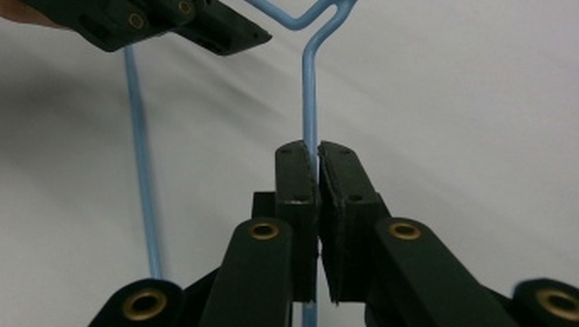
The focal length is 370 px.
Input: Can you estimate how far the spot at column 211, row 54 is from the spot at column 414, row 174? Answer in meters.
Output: 0.129 meters
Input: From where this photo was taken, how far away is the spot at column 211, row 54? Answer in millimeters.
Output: 209 millimeters
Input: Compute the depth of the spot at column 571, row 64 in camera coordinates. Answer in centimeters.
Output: 22.2 centimeters
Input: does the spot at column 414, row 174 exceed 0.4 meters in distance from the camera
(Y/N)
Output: N
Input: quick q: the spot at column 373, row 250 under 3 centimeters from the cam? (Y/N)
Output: N
